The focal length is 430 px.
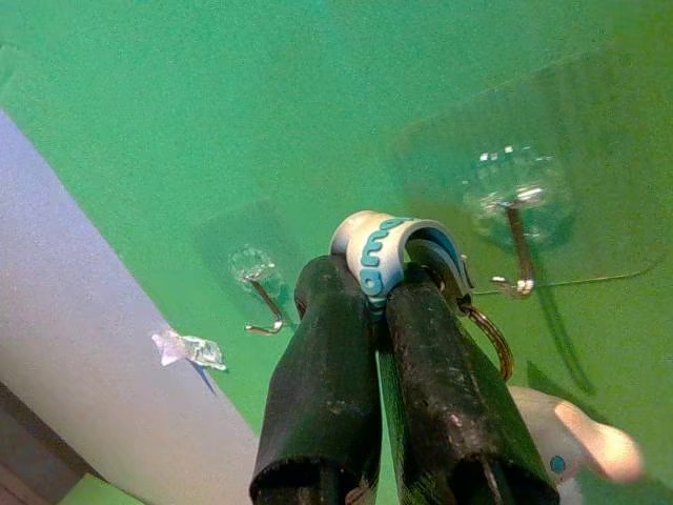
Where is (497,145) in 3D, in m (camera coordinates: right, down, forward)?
(0.045, -0.028, 0.118)

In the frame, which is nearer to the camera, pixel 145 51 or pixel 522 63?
pixel 522 63

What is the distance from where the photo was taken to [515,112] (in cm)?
11.1

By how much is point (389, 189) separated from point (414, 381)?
0.287ft

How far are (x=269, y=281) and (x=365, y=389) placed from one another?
14.2 centimetres

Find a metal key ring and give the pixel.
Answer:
[493, 339]

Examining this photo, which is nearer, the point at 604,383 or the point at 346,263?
the point at 346,263

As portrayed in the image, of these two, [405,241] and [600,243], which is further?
[600,243]

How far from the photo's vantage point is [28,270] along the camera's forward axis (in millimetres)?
358

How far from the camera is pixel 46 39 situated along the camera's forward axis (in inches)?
7.24

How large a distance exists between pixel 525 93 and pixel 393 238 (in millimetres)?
53

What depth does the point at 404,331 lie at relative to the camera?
0.070m

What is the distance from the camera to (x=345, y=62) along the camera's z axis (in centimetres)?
12.5

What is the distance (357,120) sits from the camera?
0.133 meters

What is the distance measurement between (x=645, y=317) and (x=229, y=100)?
15.1cm

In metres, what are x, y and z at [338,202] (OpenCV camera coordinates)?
(0.000, -0.016, 0.154)

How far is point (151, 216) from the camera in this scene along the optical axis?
215 mm

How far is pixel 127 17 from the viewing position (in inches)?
6.15
